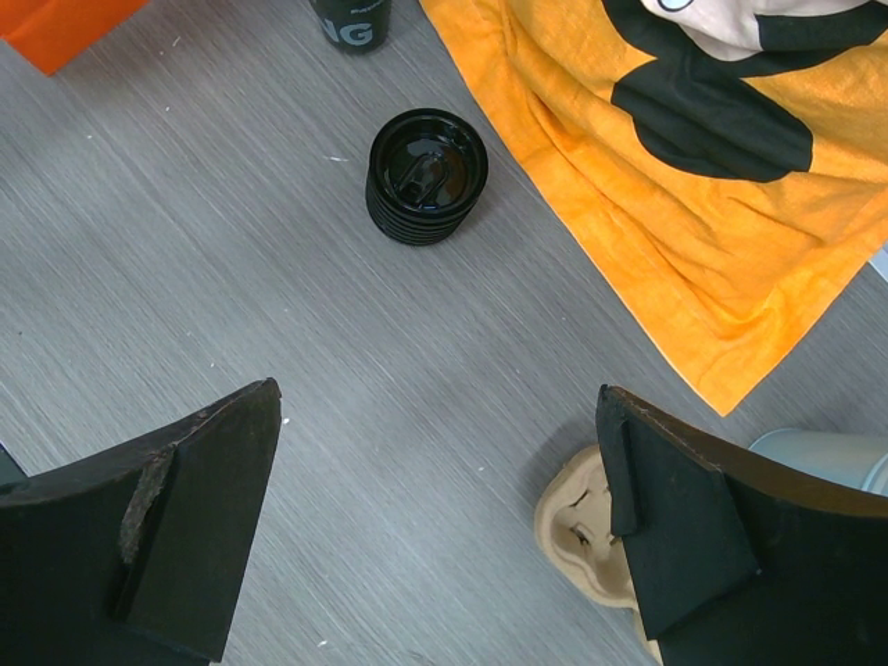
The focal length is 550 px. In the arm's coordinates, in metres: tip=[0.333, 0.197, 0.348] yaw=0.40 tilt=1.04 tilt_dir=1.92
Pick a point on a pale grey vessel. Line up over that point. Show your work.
Pale grey vessel: at (833, 458)
Spot straight below the gripper: (414, 415)
Gap right in the picture ≈ 0.308 m
Gap up in the picture ≈ -0.032 m
Picture right, in the arm's axes = (cos(yaw), sin(yaw)) = (cos(0.40), sin(0.40)) = (0.921, 0.389)
Picture up, in the arm's axes = (-sin(yaw), cos(yaw)) = (-0.389, 0.921)
Move = gap right × picture right + gap up × picture up = 0.308 × (0.921, 0.389) + (-0.032) × (-0.389, 0.921) = (0.296, 0.090) m
New position = tip + move = (0.333, 0.197) + (0.296, 0.090) = (0.629, 0.287) m
Length of the move = √(0.296² + 0.090²) = 0.309 m
Lined up to begin with (within 0.02 m)? 0.309 ≥ 0.02, so no
